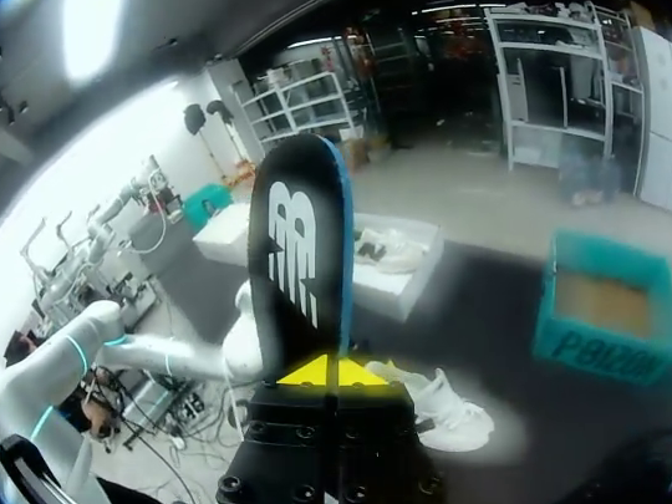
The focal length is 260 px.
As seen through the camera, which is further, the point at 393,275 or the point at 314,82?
the point at 314,82

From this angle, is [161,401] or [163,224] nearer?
[161,401]

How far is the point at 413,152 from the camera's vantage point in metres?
3.38

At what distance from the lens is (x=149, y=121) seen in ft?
10.02

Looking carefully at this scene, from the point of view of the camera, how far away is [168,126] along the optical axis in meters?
3.33

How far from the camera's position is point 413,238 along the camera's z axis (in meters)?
0.78

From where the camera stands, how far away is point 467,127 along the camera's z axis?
342.8 cm

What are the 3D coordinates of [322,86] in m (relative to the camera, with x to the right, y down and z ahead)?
(-0.206, -2.614, 3.559)

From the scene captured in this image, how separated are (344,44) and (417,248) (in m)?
3.08

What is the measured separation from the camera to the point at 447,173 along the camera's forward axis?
8.746 ft

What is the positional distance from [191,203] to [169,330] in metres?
1.40

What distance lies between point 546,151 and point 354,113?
7.949 ft

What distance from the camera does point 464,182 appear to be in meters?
2.44

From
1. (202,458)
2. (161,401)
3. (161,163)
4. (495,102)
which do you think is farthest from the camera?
(161,163)

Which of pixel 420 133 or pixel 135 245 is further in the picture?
pixel 420 133

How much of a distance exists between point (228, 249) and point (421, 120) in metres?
4.27

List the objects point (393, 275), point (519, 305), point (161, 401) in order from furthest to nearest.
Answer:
point (161, 401), point (393, 275), point (519, 305)

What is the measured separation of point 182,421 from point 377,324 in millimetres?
1686

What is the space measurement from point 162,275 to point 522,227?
103.39 inches

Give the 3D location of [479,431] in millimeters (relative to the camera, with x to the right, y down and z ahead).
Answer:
(257, 318, 336)

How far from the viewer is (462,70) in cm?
282.4

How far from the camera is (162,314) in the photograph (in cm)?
247.7

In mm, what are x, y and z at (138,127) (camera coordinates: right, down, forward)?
(-3102, -1989, 2930)
